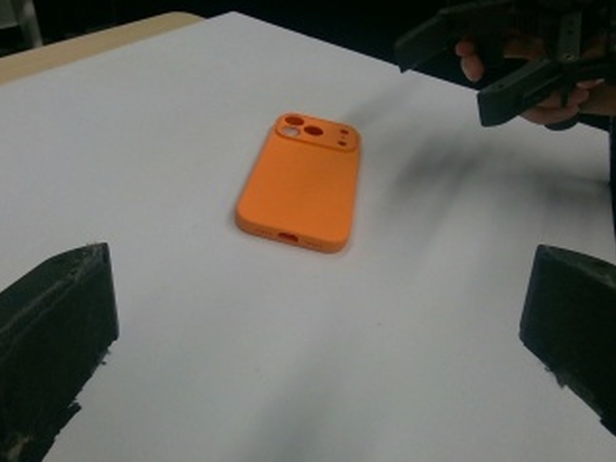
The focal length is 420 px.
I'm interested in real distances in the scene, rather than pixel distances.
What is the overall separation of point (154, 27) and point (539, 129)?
0.488 m

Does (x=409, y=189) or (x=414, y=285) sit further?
(x=409, y=189)

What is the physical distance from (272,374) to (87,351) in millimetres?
141

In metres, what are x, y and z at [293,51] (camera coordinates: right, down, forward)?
(-0.018, -0.218, 0.505)

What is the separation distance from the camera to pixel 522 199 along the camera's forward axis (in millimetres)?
356

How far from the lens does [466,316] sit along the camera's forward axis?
25.1cm

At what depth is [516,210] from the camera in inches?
13.45

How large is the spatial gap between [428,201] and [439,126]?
133mm

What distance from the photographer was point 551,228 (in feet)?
1.092

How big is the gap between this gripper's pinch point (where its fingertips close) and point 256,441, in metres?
0.105

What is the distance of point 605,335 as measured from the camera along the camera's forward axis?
0.074 m

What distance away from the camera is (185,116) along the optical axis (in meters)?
0.356

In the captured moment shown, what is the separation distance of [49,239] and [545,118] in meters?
0.341

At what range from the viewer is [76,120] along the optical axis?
32.4 centimetres

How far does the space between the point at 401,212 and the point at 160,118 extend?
0.213m

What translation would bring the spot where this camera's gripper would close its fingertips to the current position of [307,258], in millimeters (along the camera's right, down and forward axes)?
(-3, 10, 146)

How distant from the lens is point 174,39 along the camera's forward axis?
471 millimetres

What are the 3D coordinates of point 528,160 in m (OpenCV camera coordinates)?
(0.206, -0.066, 0.405)

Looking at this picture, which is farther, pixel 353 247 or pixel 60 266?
pixel 353 247

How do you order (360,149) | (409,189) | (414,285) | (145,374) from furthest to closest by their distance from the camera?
(360,149) → (409,189) → (414,285) → (145,374)

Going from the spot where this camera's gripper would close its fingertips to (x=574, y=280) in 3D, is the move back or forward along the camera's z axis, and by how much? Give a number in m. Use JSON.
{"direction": "back", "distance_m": 0.035}

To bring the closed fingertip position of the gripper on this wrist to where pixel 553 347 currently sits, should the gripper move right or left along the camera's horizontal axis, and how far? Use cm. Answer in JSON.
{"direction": "right", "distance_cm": 4.5}

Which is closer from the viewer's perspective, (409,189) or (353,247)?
(353,247)

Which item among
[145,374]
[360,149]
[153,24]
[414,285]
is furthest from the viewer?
[153,24]

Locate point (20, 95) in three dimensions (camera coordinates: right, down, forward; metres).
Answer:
(-0.243, -0.115, 0.336)

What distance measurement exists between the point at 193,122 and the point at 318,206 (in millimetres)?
149

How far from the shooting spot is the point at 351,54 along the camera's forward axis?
20.66 inches
